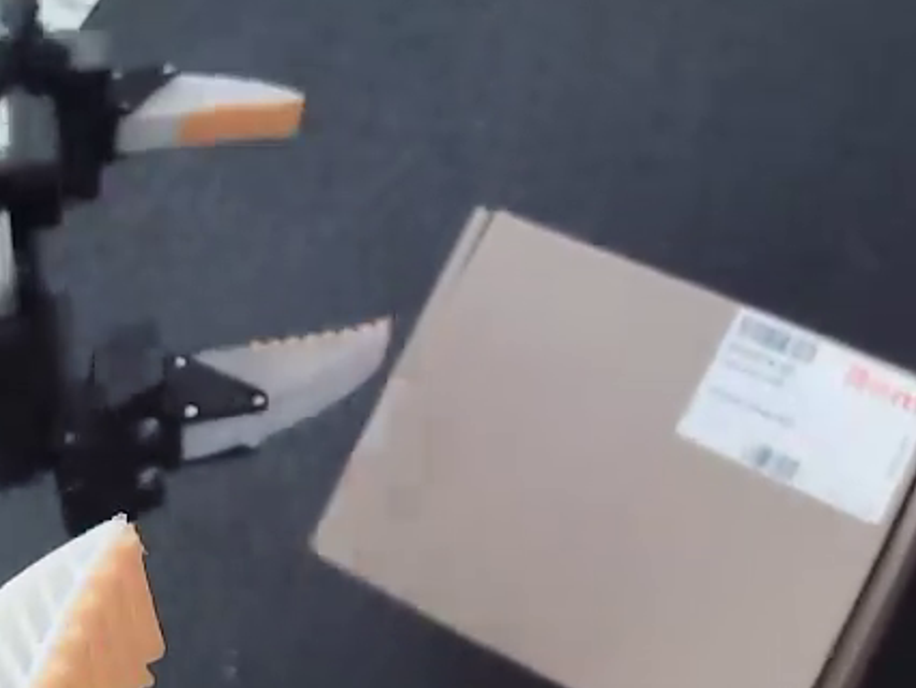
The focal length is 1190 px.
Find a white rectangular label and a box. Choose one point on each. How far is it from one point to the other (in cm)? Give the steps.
White rectangular label: at (805, 411), depth ≈ 34.6 cm
Box: at (637, 482), depth ≈ 35.5 cm
Offset in the image plane ≈ 5.4 cm
Depth offset = 35.5 - 34.6 = 0.9 cm
Total distance = √(offset in the image plane² + depth offset²) = √(5.4² + 0.9²) = 5.5 cm
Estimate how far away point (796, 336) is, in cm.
35.5
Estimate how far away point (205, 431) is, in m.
0.316
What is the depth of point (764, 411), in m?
0.349
